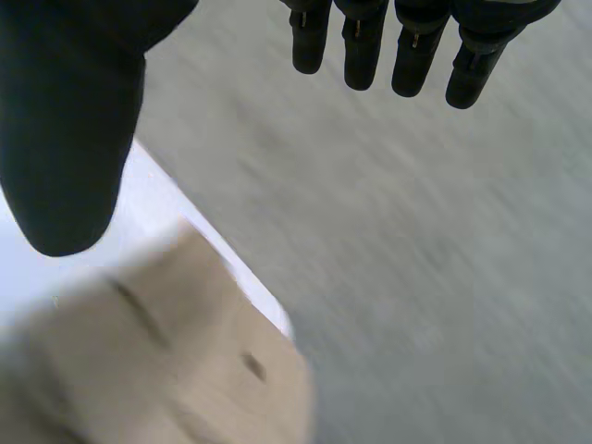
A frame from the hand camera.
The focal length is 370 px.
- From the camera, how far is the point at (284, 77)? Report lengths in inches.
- The depth is 21.2 in.
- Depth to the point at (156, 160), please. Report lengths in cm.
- It's 58.1 cm away.
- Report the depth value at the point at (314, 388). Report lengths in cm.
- It's about 66.4 cm away.
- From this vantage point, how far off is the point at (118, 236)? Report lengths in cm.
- 37.4 cm or so.
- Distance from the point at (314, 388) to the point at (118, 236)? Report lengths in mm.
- That's roughly 467 mm.
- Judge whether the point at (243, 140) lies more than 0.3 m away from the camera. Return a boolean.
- True
